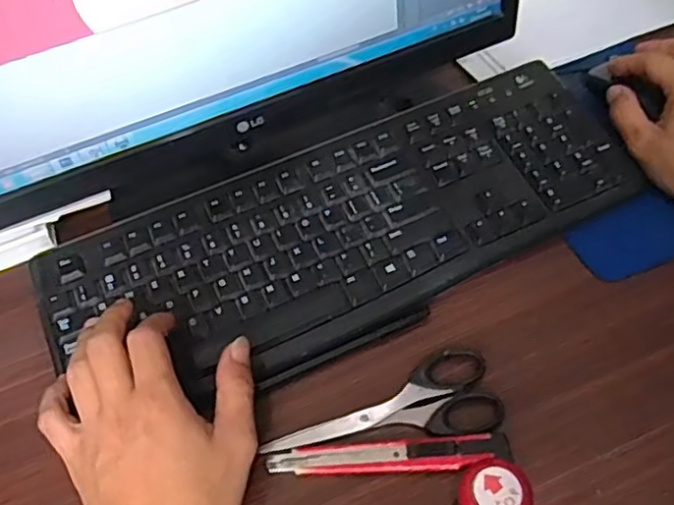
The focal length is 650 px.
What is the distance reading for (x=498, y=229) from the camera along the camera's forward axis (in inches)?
18.51

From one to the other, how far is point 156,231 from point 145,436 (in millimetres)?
172

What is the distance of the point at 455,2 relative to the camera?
45.9 centimetres

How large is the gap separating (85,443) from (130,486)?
39 mm

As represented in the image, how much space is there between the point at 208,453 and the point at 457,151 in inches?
11.41

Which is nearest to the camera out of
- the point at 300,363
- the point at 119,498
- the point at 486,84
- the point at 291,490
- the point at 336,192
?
the point at 119,498

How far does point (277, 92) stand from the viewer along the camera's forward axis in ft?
1.503

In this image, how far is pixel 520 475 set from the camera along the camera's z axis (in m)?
0.318

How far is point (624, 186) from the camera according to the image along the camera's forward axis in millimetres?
488

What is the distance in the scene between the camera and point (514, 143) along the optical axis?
0.506 m

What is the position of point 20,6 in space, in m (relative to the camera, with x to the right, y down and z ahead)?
(-0.167, -0.130, 0.342)

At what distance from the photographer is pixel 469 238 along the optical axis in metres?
0.467

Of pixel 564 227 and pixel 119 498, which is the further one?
pixel 564 227

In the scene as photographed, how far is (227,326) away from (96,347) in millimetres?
90

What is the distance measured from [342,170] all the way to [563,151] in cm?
17.2

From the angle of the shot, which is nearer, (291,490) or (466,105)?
(291,490)

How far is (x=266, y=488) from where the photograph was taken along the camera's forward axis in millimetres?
395

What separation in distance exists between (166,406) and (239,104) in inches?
8.46

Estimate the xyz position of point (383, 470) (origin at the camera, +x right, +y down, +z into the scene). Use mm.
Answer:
(28, 131, 391)

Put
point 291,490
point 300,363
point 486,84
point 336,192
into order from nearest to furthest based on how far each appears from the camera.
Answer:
1. point 291,490
2. point 300,363
3. point 336,192
4. point 486,84

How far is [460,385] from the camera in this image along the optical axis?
1.366ft

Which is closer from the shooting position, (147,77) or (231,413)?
(231,413)

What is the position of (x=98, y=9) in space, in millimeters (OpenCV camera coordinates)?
(-133, -136, 362)
